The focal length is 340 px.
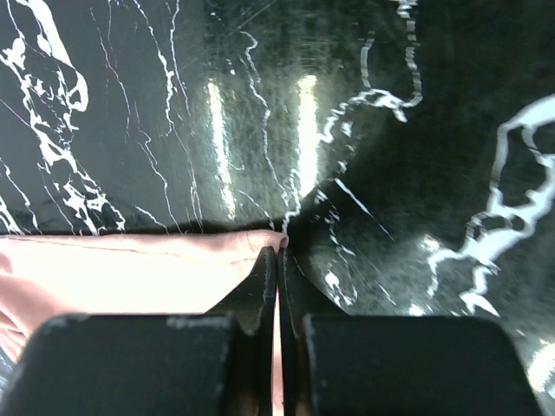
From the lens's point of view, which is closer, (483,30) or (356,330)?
(356,330)

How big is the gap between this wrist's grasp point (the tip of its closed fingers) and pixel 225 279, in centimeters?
4.6

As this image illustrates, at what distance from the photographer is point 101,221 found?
209mm

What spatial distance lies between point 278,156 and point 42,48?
4.92 inches

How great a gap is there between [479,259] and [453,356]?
0.102m

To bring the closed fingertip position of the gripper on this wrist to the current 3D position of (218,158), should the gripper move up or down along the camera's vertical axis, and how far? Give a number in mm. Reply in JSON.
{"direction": "up", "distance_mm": 42}

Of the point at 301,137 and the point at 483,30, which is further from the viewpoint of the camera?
the point at 301,137

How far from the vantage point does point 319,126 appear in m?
0.118

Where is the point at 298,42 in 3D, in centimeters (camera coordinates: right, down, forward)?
(0.6, -5.4, 10.7)

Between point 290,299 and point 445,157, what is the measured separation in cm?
6.6

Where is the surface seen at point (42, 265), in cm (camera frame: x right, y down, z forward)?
(-19.1, 4.3, 26.8)

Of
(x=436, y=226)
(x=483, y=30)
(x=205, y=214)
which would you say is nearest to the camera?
(x=483, y=30)

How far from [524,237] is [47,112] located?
0.728ft

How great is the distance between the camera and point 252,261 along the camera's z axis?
0.164 meters

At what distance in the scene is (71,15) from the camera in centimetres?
13.9

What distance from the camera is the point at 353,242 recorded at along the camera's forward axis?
0.450 feet

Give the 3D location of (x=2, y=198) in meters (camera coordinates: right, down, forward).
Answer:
(-0.208, -0.010, 0.251)

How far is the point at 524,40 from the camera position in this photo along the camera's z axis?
84 mm

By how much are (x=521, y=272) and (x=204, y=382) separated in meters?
0.122

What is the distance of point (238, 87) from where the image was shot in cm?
12.4

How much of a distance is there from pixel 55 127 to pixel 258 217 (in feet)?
0.412

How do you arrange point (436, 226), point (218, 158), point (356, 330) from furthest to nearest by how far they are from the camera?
point (218, 158) > point (436, 226) > point (356, 330)

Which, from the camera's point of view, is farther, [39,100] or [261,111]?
[39,100]

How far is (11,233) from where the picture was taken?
0.904ft

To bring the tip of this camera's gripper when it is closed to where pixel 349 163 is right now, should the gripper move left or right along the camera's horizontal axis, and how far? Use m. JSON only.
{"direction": "right", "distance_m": 0.026}

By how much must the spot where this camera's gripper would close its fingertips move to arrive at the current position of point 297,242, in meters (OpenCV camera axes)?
(0.009, -0.006, 0.000)

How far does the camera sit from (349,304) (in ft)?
0.510
